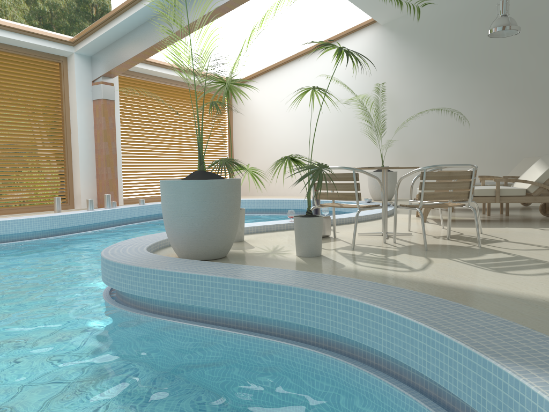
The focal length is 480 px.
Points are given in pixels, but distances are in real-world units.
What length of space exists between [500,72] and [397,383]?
32.0 feet

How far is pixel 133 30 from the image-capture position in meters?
8.86

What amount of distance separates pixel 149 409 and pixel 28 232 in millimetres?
6040

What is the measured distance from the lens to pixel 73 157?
9473mm

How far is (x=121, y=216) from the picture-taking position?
28.5 feet

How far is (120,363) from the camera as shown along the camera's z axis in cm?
241

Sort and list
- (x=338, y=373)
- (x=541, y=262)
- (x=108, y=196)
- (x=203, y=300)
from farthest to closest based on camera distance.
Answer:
(x=108, y=196)
(x=541, y=262)
(x=203, y=300)
(x=338, y=373)

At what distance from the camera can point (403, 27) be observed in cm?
1112

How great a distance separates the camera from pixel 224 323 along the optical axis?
2.99 m

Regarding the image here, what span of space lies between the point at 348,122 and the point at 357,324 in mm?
10200

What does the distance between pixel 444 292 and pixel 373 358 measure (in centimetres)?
64

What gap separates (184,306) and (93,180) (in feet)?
24.0

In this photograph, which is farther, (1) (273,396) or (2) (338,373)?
(2) (338,373)

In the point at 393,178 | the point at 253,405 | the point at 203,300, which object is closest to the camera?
the point at 253,405

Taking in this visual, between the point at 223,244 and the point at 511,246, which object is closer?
the point at 223,244

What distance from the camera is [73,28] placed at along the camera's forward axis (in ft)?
62.8

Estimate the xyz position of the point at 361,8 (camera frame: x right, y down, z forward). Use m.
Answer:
(1.87, -4.23, 10.19)

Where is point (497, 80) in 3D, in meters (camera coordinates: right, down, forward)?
(4.76, -2.68, 10.14)

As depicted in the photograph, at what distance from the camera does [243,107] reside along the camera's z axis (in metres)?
13.7

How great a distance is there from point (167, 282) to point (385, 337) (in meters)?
1.52

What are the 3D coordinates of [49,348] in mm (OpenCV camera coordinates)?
(-1252, 790, 2640)

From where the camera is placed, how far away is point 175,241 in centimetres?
375

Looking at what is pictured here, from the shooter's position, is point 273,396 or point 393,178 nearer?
point 273,396
